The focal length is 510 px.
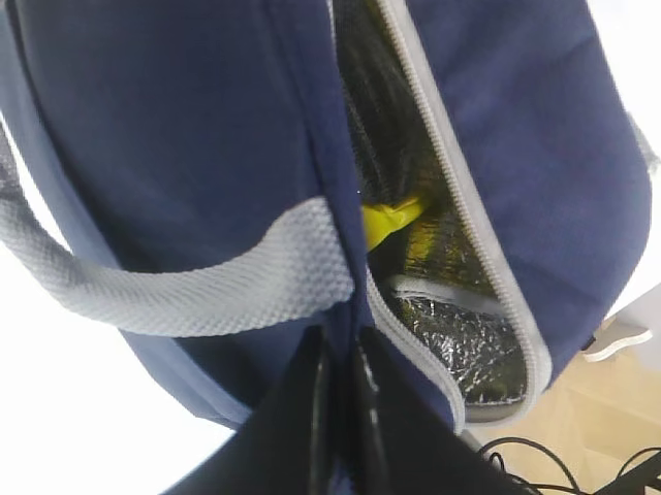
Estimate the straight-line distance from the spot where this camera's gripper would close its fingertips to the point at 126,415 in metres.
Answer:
0.216

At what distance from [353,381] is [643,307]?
142.0 cm

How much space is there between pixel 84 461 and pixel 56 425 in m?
0.026

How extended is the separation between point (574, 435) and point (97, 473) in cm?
142.5

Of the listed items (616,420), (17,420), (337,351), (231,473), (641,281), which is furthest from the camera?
(616,420)

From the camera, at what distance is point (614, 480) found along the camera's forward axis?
1.879 feet

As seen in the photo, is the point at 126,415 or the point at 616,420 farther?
the point at 616,420

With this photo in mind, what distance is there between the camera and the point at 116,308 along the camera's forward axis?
0.118m

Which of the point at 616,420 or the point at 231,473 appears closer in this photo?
the point at 231,473

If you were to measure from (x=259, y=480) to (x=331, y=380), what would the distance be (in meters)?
0.037

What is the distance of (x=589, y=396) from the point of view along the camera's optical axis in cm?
140.9

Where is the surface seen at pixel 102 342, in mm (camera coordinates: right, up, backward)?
(-126, -62, -283)

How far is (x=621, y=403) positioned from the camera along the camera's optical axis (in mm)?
1445

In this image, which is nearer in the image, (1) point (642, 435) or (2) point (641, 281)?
(2) point (641, 281)

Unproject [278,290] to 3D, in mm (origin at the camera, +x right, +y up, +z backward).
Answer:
(-11, -13, -108)

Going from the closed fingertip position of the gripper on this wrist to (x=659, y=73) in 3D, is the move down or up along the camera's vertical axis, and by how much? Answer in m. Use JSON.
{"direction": "up", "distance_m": 0.176}

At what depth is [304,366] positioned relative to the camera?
9.6 cm

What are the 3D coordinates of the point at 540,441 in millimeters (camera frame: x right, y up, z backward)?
(552, -555, -1348)

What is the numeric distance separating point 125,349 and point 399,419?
247 millimetres

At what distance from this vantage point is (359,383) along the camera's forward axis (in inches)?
3.61

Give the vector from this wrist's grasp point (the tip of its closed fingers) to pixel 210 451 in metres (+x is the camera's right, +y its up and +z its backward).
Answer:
(-0.075, -0.097, -0.186)

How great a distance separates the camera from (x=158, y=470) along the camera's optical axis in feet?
0.969

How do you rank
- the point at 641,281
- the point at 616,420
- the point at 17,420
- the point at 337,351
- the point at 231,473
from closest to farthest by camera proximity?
1. the point at 231,473
2. the point at 337,351
3. the point at 17,420
4. the point at 641,281
5. the point at 616,420

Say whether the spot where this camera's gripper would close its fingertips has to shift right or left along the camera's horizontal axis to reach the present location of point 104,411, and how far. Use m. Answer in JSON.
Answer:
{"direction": "left", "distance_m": 0.128}

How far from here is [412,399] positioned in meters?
0.085

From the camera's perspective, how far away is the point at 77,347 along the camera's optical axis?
279 mm
